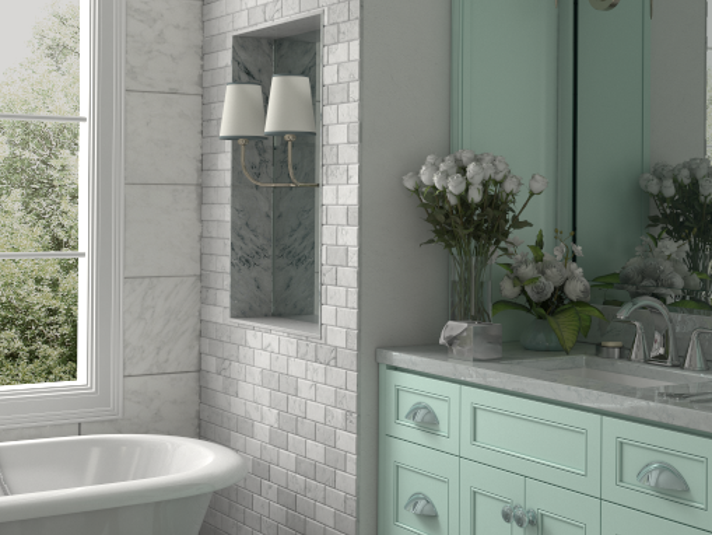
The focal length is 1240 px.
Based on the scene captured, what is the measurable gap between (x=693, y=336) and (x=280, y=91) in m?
1.60

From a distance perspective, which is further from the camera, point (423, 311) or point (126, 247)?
point (126, 247)

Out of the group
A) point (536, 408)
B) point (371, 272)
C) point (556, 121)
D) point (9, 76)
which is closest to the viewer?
point (536, 408)

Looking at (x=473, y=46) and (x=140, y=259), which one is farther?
(x=140, y=259)

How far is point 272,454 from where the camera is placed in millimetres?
4522

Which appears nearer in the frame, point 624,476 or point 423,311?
point 624,476

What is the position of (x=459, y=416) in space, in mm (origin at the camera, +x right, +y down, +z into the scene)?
(304, 435, 3667)

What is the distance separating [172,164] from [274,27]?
778 mm

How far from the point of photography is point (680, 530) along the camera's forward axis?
2933 mm

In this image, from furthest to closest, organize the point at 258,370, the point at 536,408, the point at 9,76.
the point at 9,76, the point at 258,370, the point at 536,408

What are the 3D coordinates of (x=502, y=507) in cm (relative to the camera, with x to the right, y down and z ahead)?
(40, 65, 344)

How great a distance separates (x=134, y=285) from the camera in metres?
4.88

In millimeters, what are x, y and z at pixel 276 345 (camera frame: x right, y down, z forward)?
(-287, 277, 4478)

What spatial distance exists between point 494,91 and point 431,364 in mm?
1004

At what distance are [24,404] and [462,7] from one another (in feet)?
7.16

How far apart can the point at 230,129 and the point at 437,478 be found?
5.03ft

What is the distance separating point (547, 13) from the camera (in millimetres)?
4280

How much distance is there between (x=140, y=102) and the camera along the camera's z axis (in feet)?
15.9

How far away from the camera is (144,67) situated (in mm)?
4851

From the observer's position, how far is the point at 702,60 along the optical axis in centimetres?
376

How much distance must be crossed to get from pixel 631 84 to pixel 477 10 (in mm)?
567

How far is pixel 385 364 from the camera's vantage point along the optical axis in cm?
401

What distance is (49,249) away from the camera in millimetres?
9890
